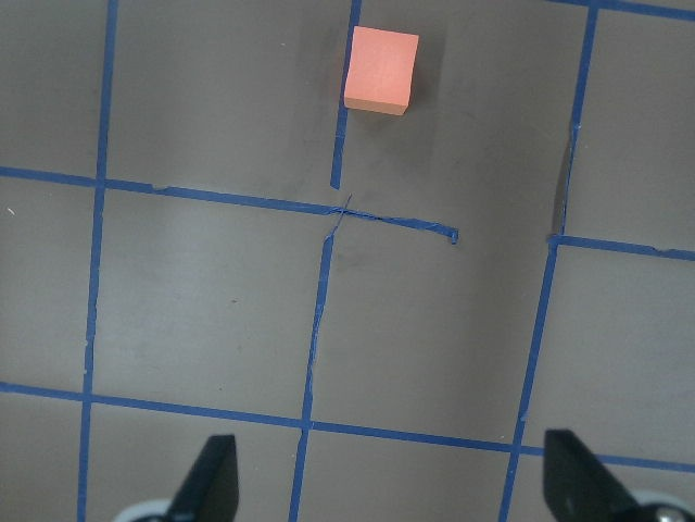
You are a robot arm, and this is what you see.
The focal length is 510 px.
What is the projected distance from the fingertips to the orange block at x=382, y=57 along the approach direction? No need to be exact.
32 cm
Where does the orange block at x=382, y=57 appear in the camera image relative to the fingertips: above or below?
above
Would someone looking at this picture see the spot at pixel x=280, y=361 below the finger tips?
no
